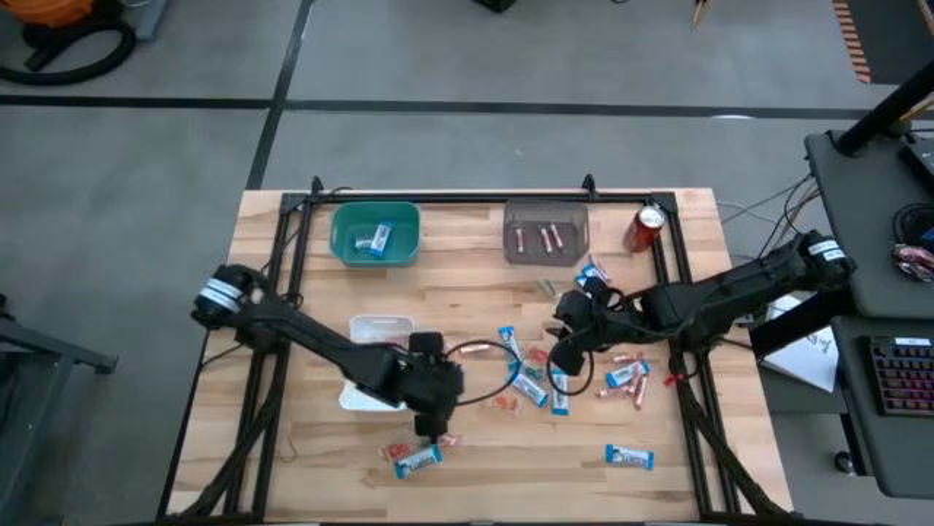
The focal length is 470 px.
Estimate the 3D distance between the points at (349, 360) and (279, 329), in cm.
11.1
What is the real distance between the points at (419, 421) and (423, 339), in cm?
14.8
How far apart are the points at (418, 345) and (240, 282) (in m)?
0.341
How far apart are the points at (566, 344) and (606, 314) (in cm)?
12.8
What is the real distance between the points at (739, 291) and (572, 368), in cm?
28.7
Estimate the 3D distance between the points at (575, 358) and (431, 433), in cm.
29.1
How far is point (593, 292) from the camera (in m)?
0.859
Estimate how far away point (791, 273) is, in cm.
66.2
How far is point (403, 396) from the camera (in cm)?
73.4
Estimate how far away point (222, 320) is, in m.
0.650
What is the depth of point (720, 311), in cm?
86.7
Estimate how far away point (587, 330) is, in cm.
72.7
